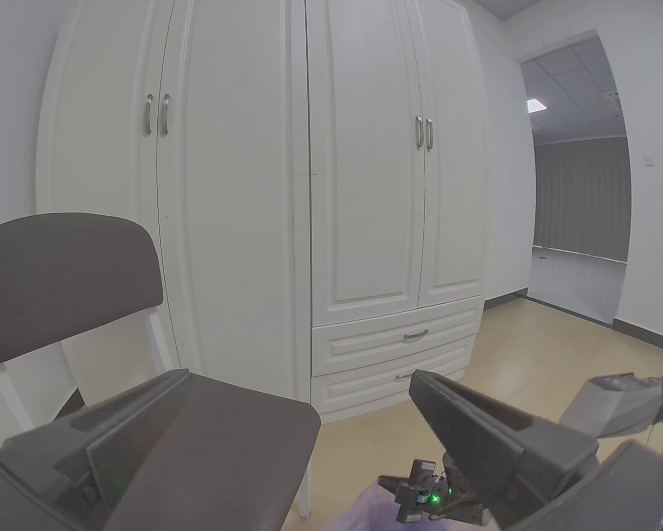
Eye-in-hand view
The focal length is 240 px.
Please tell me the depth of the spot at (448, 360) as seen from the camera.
99.3 cm
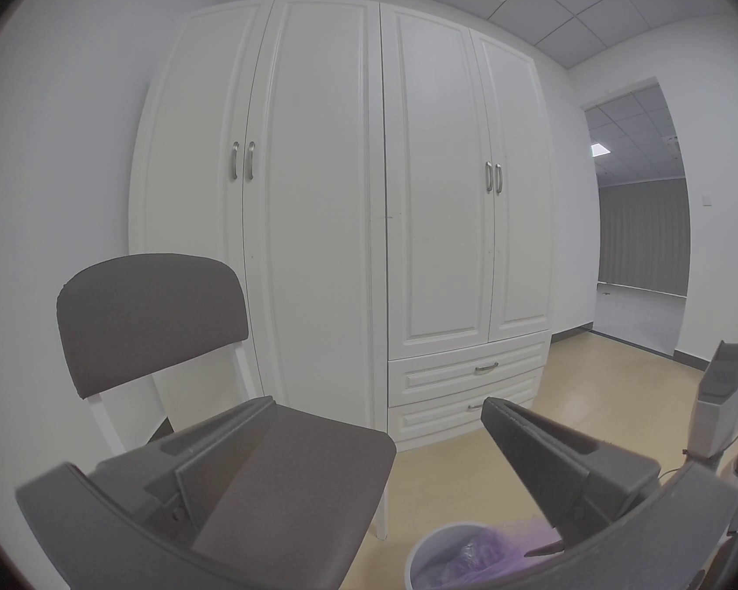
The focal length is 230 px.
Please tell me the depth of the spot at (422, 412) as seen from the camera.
78.1 cm
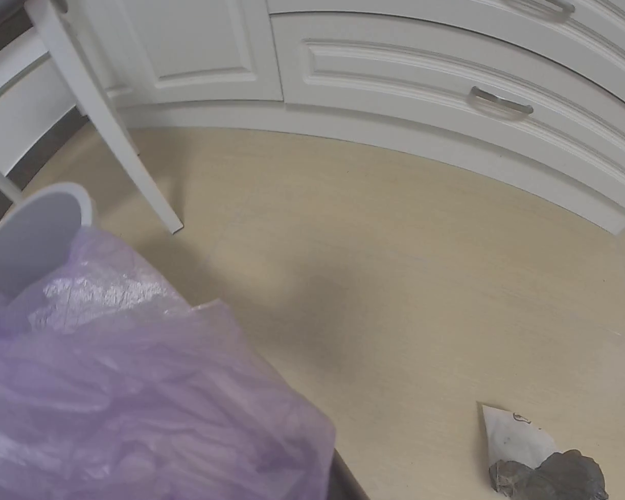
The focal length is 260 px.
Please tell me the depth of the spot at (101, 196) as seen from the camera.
55.4 cm
